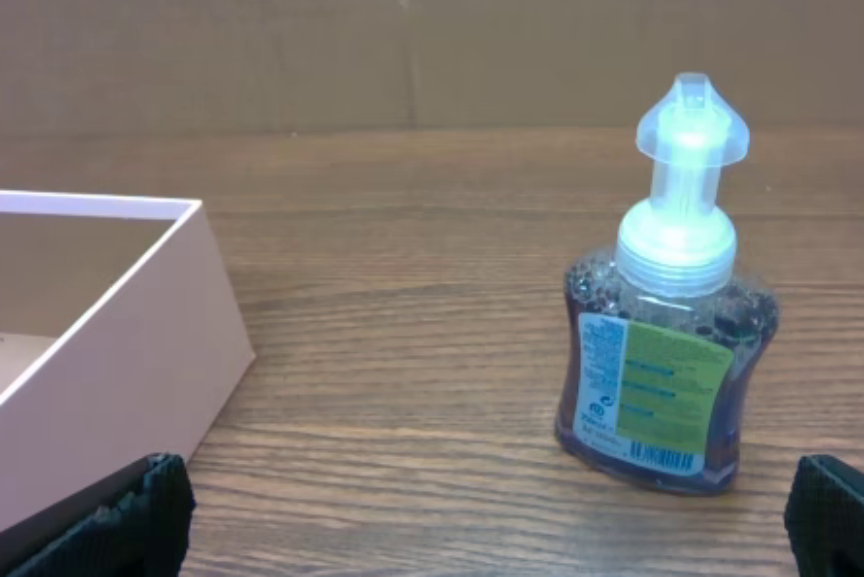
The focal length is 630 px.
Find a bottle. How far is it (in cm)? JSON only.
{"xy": [672, 319], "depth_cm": 22.9}
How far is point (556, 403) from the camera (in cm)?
32.8
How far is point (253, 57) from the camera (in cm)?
59.1
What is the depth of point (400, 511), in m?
0.28
